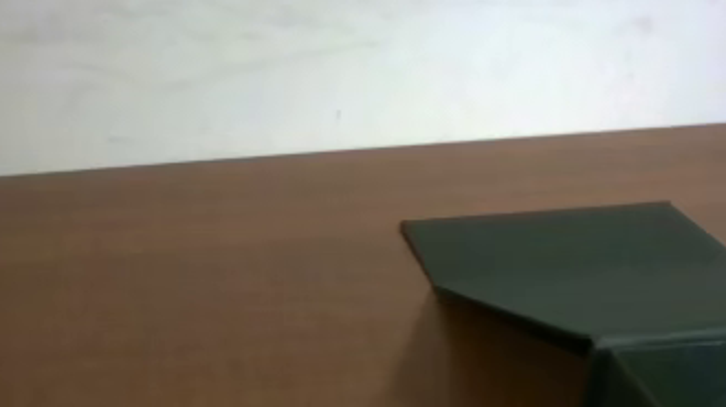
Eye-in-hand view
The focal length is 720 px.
From where the picture was taken, the spot at x=73, y=141 is about 23.1 inches away.
From where the picture was taken, the spot at x=45, y=269 is about 17.7 inches away.
From where the picture was taken, the spot at x=537, y=12 is about 25.6 inches away.
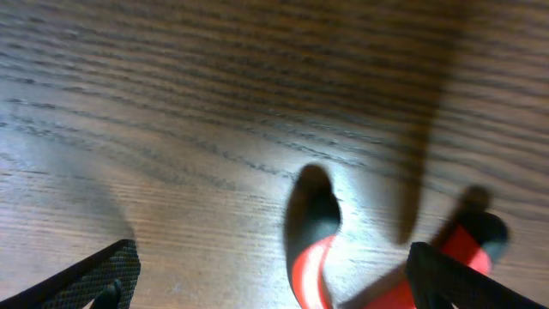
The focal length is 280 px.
From where the picture was taken, the spot at x=451, y=124 is about 3.0 inches away.
From where the picture was taken, the spot at x=524, y=40 is about 2.6 inches away.
From where the picture was taken, the spot at x=392, y=73 is about 2.8 inches away.
